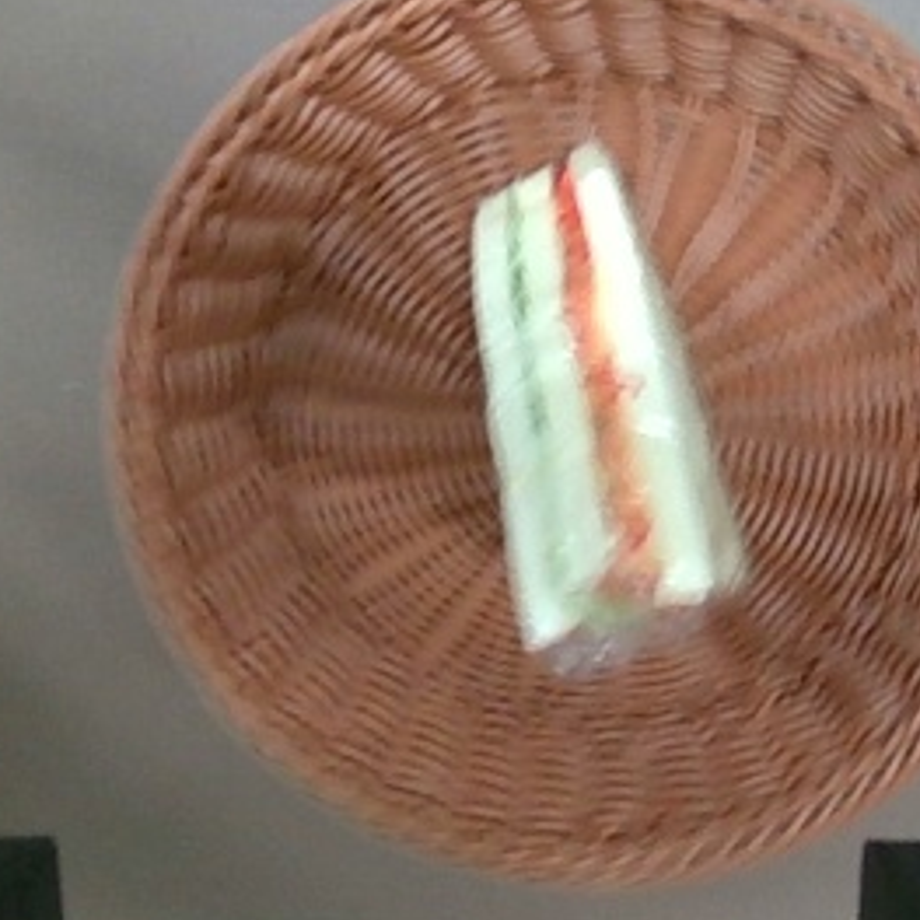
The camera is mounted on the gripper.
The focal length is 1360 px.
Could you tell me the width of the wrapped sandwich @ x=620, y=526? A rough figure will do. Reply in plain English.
The wrapped sandwich @ x=620, y=526: about 56 mm.
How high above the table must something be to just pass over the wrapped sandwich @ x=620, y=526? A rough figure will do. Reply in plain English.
It reaches 132 mm.
